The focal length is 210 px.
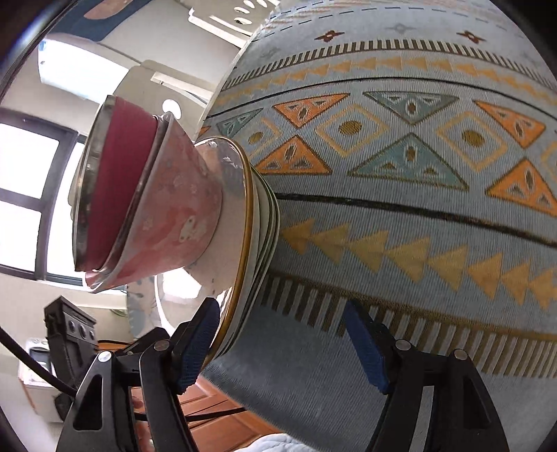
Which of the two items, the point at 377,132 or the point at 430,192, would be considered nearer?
the point at 430,192

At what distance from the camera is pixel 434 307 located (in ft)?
0.264

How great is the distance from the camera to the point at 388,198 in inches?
4.04

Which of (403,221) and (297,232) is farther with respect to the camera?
(297,232)

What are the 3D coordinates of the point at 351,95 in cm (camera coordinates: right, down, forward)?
(5.2, -11.3, 12.6)

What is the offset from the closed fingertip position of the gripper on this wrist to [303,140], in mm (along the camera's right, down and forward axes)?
(15, -113, 12)

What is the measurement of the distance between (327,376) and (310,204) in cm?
10.2

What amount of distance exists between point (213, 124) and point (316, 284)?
0.725 feet

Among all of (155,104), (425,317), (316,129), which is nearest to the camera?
(425,317)

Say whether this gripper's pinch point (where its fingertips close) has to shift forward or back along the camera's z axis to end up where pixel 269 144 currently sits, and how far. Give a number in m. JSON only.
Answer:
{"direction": "forward", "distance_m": 0.029}

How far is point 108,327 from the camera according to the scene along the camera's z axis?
1.075 m

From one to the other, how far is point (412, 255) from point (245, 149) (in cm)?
15.5

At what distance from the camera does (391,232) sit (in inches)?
3.92

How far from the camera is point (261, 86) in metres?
0.187

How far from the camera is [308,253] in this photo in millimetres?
123

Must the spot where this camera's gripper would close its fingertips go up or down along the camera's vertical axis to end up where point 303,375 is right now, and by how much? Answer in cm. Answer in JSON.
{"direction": "down", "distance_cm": 4.0}

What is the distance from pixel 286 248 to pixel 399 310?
75 mm

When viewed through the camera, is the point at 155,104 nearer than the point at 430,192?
No

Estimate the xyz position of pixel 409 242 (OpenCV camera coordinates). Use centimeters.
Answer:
(6.4, -0.2, 9.3)

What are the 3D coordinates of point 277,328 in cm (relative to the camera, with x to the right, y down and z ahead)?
(-0.3, 5.0, 12.5)

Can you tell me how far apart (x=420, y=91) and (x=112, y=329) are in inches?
70.79

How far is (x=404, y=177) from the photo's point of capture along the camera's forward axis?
0.099 metres

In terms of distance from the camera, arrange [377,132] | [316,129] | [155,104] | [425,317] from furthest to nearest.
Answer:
[155,104] > [316,129] > [377,132] > [425,317]

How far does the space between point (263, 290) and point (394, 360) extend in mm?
91

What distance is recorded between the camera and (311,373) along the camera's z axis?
0.107 meters

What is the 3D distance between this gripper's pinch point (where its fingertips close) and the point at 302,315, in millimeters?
16

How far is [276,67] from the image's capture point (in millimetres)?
183
